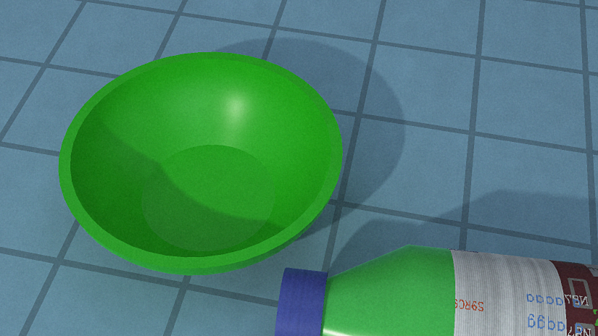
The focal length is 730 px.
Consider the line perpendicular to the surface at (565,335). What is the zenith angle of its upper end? 16°.
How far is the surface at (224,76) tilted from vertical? 23°.
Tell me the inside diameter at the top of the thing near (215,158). 9.2 centimeters.
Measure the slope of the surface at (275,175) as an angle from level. 40°.
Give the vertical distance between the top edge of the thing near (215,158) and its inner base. 2.8 centimeters.
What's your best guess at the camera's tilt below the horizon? 51°.
